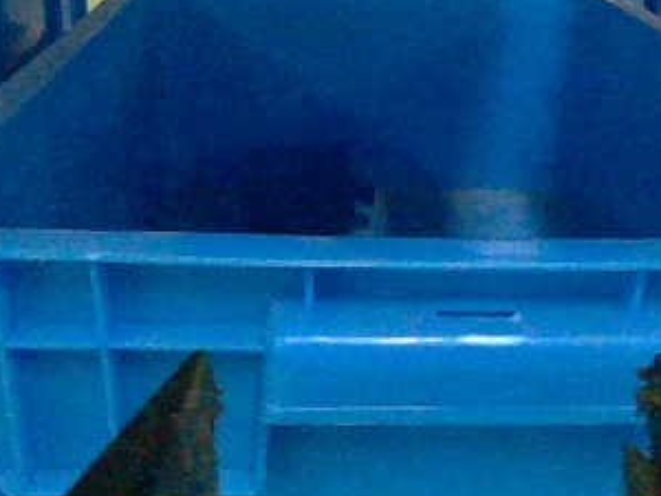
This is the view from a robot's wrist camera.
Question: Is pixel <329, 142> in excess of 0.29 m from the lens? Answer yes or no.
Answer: Yes.

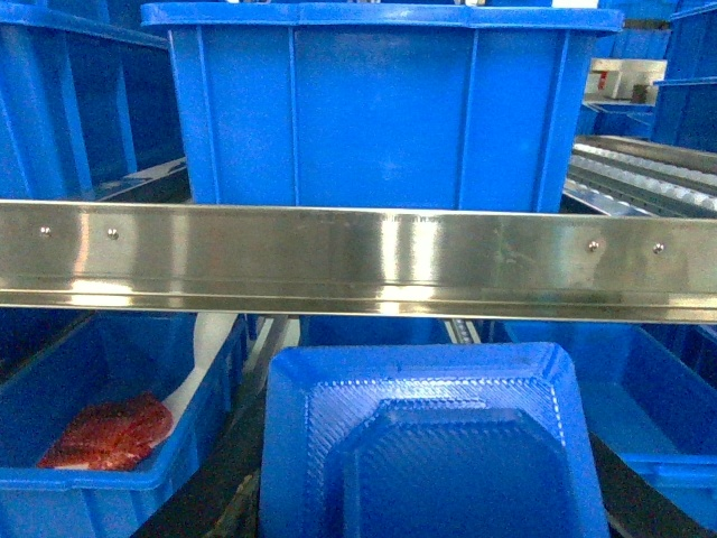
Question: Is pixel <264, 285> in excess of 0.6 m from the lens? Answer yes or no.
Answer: No.

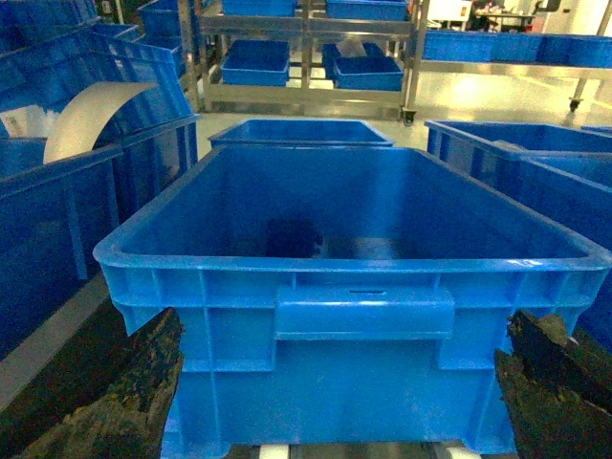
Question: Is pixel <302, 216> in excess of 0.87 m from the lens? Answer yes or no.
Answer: No.

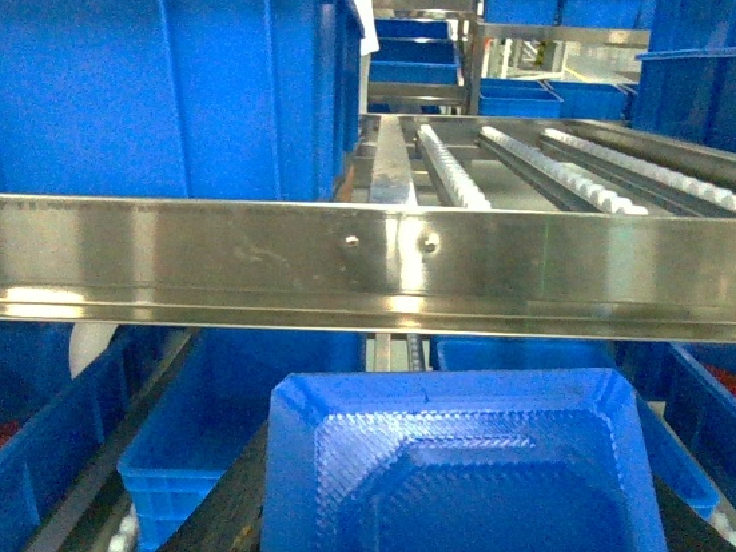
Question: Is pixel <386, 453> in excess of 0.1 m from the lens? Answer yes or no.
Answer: No.

